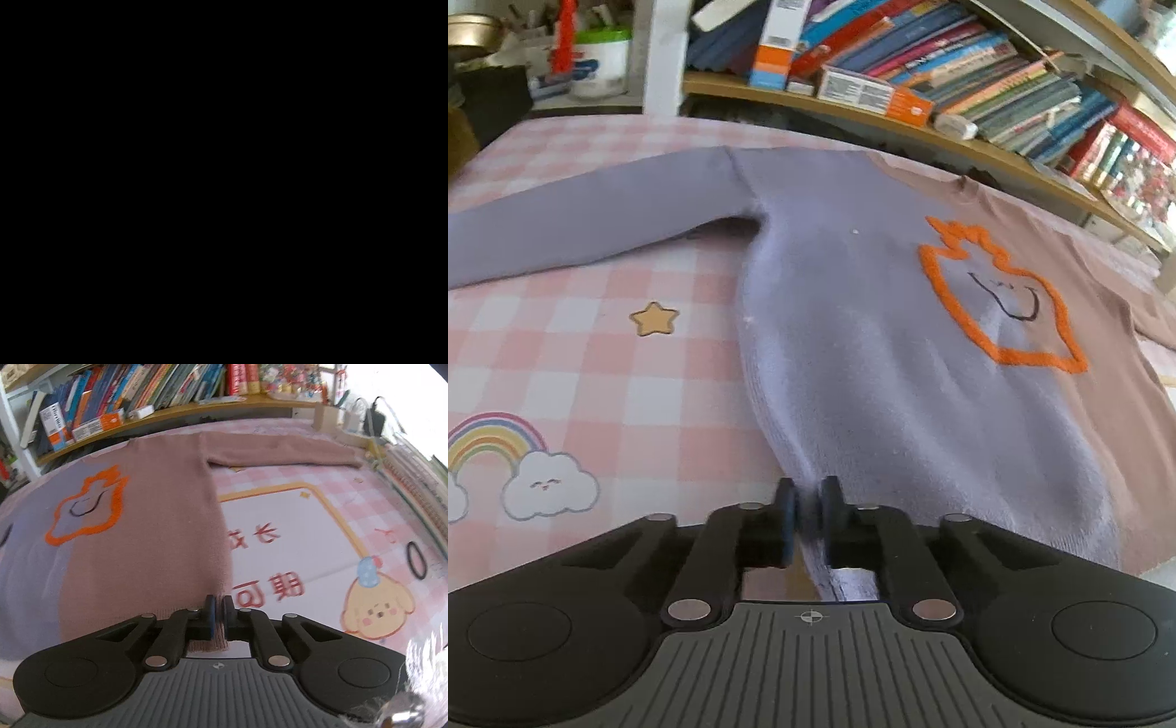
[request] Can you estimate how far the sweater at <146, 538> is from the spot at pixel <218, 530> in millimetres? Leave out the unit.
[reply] 78
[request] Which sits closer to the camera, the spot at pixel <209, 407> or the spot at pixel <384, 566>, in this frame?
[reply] spot at pixel <384, 566>
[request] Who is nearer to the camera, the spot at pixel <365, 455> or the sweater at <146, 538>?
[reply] sweater at <146, 538>
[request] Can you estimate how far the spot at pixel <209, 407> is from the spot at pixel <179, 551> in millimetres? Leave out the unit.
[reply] 430
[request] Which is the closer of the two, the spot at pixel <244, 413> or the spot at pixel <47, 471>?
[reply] spot at pixel <47, 471>
